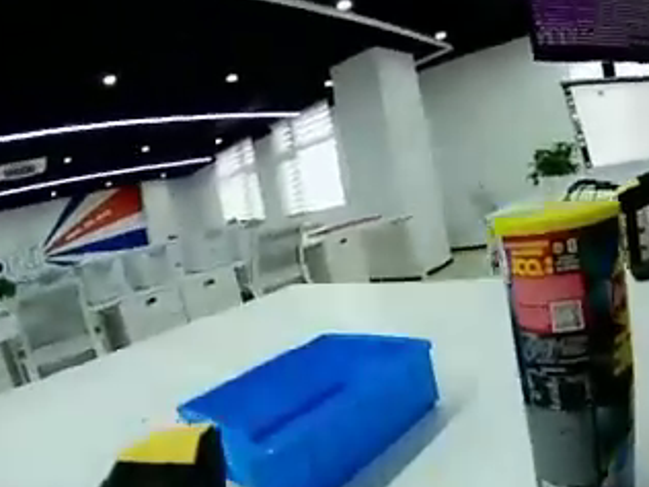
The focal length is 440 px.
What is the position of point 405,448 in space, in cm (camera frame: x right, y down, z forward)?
(6.5, 19.3, 37.1)

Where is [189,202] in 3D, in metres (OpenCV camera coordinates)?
(-2.088, -0.585, 6.394)

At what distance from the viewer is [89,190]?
601.2 cm

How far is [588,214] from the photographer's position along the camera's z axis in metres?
0.170

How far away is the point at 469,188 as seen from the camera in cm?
506.8

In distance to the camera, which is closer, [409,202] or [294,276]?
[294,276]

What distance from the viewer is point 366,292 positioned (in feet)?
3.529

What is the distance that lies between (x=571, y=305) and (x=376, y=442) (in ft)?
0.838

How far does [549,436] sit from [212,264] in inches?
105.55

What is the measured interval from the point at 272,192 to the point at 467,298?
19.516 ft

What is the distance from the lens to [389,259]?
4.091 meters

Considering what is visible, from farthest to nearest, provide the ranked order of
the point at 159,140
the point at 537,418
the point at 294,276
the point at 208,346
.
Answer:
the point at 159,140 > the point at 294,276 > the point at 208,346 > the point at 537,418

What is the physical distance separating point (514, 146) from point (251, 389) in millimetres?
4777

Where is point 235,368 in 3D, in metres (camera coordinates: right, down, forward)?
(-0.163, 0.210, 0.718)

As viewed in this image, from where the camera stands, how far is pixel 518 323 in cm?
20.1

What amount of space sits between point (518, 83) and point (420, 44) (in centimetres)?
127.0

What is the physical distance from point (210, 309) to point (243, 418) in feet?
7.423

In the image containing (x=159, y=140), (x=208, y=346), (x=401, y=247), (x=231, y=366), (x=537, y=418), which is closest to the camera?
(x=537, y=418)

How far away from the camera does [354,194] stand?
4.724 m

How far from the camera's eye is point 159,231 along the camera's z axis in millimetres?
6330

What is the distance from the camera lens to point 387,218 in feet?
13.407

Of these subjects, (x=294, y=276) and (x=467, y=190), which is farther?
(x=467, y=190)
